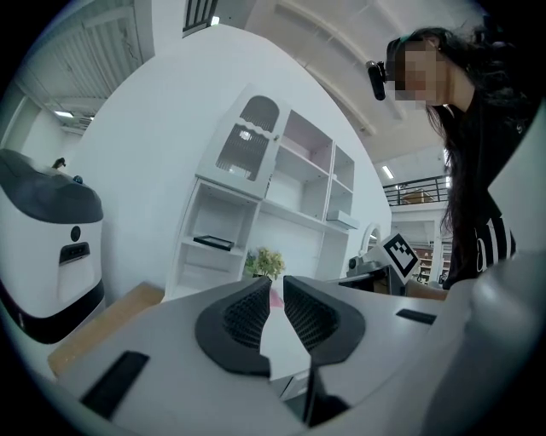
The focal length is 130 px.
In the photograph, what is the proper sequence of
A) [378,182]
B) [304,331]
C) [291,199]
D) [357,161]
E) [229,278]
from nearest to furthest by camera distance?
[304,331] < [229,278] < [291,199] < [357,161] < [378,182]

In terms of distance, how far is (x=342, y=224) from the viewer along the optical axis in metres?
0.741

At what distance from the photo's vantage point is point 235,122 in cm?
52.2

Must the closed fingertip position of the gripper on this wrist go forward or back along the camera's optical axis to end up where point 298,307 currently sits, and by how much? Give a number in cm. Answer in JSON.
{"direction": "back", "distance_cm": 2.3}

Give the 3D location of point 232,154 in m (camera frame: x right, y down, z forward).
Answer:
(-0.183, -0.274, 0.522)

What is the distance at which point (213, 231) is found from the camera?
2.307ft

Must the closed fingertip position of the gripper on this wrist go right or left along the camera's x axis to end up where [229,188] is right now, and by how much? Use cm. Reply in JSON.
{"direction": "left", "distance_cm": 19.7}

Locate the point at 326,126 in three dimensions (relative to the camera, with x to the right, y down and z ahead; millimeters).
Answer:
(580, -1002, 1204)

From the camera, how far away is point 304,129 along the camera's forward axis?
2.681 feet

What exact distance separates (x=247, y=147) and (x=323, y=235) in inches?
35.65

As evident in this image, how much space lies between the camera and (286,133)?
901 millimetres

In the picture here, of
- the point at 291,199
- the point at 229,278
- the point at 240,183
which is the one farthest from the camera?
the point at 291,199

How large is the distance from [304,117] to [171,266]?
3.601 ft

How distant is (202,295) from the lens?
7.2 centimetres

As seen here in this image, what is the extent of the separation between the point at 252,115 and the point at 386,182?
272.04 inches

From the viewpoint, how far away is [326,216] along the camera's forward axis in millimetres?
761

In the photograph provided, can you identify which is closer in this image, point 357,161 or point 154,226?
point 154,226

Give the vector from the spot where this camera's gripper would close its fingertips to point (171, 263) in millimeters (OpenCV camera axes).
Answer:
(-409, 132, 298)

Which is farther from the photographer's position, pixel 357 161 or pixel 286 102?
pixel 357 161

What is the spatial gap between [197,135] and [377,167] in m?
6.592

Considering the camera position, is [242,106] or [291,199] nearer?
[242,106]

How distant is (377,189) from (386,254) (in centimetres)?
218.2

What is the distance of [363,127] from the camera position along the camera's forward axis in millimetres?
3804

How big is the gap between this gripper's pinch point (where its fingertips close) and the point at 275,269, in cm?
72.6

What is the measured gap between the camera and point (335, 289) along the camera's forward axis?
0.079 metres

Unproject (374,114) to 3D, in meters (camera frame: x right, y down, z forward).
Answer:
(3.700, -3.752, 3.241)

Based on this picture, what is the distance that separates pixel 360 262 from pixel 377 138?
633.5 cm
